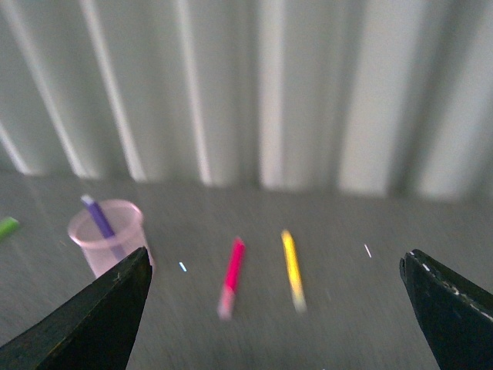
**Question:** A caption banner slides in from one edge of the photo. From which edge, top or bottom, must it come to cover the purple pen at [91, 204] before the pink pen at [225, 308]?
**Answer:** top

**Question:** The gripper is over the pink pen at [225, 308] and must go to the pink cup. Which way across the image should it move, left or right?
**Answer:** left

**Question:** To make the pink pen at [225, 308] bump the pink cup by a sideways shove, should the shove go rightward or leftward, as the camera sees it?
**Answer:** leftward

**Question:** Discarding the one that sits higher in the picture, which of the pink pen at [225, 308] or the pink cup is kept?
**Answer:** the pink pen

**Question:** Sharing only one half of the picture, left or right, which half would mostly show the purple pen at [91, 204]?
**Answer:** left

